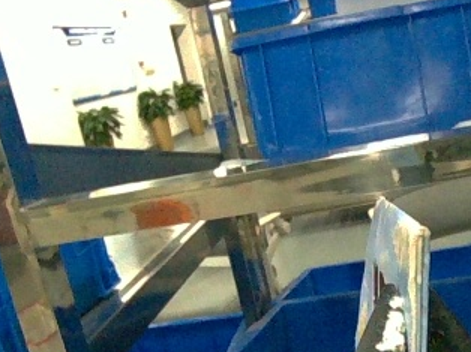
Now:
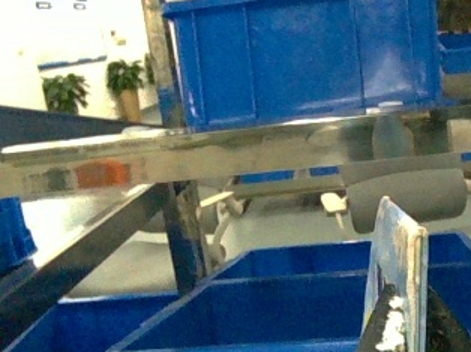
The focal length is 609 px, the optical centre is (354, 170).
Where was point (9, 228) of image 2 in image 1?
[96, 260]
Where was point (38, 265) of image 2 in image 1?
[125, 294]
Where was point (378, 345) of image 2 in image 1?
on the gripper
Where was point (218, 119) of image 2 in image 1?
[291, 145]
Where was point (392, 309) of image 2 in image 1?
on the gripper
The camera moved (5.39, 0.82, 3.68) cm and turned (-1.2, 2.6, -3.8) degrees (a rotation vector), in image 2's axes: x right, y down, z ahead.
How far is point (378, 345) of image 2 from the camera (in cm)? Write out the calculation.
Same point in image 1: it moves with the camera, so can't triangulate
Estimated depth ≈ 8.0 cm
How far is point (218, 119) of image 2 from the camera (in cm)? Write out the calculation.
Same point in image 1: (291, 145)
Lens distortion: small
Corrected for the turn = (291, 145) rotated by (1.2, -2.6, 3.8) degrees = (265, 127)
Parallax in x = 265 - 218 = 47 px
Pixels from centre = 265 - 354 = -89 px
Depth = (focal length · move right - pixels from centre · move ahead) / parallax = (609 · 5.39 - (-89) · 3.68) / 47 = (3282.51 - (-327.52)) / 47 = 3610.03 / 47 = 76.8 cm
